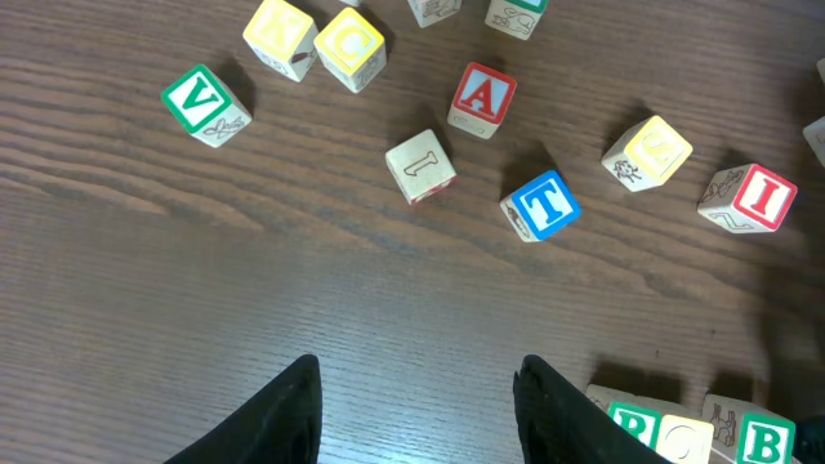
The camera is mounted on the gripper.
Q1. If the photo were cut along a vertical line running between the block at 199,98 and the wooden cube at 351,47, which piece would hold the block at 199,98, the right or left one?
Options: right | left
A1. left

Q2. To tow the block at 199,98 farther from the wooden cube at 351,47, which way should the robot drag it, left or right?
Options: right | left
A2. left

